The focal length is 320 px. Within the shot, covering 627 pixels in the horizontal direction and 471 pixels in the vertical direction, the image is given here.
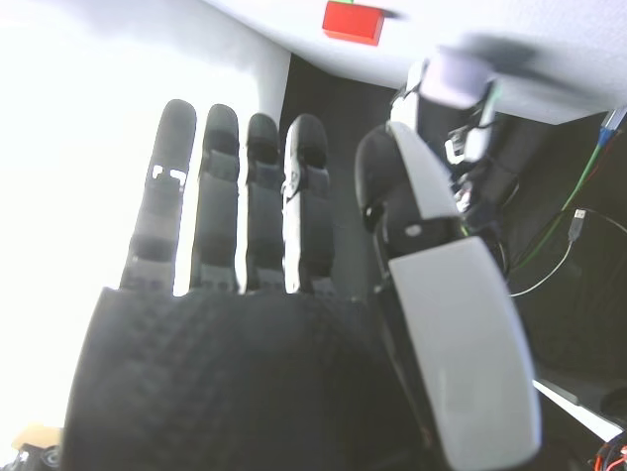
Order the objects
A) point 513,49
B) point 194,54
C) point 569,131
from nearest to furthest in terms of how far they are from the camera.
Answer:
point 513,49
point 194,54
point 569,131

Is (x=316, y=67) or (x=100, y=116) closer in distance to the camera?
(x=100, y=116)

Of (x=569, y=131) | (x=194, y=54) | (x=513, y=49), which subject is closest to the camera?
(x=513, y=49)

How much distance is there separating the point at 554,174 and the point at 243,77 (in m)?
0.801

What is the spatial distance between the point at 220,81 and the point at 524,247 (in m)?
0.870

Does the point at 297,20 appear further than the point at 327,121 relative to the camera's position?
No

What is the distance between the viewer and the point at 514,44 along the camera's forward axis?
1.151ft

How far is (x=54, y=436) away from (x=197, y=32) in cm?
56.6

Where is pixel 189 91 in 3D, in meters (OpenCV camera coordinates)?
(-0.206, -0.239, 0.530)

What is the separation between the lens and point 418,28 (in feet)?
1.246

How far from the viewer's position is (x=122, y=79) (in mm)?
449

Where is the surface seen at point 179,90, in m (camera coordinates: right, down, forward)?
(-0.218, -0.235, 0.518)

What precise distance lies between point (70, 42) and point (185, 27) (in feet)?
0.547

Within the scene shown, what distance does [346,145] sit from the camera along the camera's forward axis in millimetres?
845

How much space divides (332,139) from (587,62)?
57.3cm

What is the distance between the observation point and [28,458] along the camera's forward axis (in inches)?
9.96

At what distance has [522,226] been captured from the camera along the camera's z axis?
857mm

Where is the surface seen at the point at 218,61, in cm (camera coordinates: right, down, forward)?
(-16.4, -29.9, 55.1)

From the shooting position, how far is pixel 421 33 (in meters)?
0.392

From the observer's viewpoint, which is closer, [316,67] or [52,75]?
[52,75]

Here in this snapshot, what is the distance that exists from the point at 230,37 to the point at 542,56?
1.549ft

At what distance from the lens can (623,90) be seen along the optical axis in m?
0.401

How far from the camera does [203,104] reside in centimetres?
55.3
